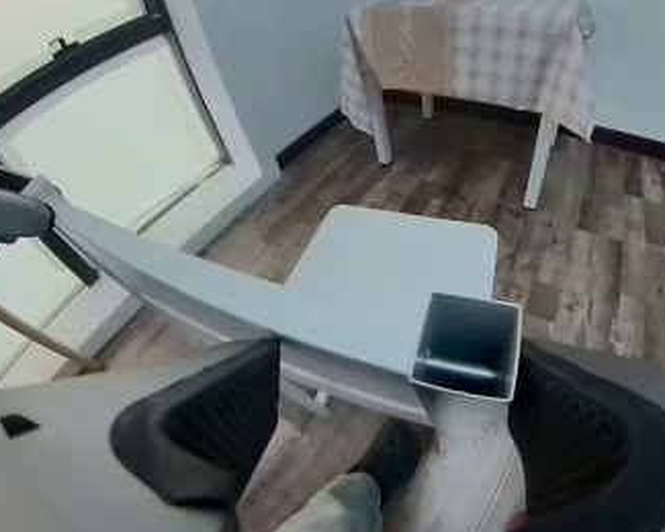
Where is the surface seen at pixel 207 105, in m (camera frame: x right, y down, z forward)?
(-0.633, -0.741, 1.355)

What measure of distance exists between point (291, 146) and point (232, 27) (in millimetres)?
686

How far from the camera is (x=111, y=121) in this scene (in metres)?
1.18

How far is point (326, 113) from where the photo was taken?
170.1cm

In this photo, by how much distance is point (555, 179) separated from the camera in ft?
3.68

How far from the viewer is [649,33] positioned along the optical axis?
625 millimetres

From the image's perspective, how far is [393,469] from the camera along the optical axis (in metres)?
0.69

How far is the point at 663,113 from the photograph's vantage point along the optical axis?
81.4 centimetres

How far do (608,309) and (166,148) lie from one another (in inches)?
77.97

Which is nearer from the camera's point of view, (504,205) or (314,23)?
(504,205)

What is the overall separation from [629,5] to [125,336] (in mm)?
2531

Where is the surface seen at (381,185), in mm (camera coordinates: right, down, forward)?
(221, -369, 1383)

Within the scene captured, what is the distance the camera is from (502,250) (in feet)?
3.35

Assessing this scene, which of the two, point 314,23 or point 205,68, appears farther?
point 314,23

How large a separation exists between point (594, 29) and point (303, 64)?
4.620 ft

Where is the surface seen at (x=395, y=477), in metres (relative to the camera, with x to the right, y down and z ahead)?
(0.128, 0.505, 0.686)

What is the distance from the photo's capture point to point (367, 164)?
1.50m

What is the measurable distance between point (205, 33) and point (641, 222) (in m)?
1.91

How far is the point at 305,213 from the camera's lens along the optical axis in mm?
1398

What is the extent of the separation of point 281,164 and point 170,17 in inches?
35.08

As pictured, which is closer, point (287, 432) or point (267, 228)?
point (287, 432)
